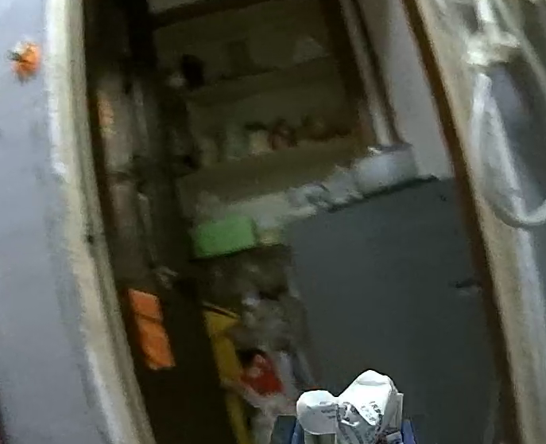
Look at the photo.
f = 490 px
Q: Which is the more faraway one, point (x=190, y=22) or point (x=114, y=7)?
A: point (x=190, y=22)
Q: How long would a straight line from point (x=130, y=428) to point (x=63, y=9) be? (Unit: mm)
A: 802
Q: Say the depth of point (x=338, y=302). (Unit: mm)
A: 1115
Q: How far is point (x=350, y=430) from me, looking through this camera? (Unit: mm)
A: 102
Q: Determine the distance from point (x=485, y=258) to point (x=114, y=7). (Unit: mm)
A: 1660
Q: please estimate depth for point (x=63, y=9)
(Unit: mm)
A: 859
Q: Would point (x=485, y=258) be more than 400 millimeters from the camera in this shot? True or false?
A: True
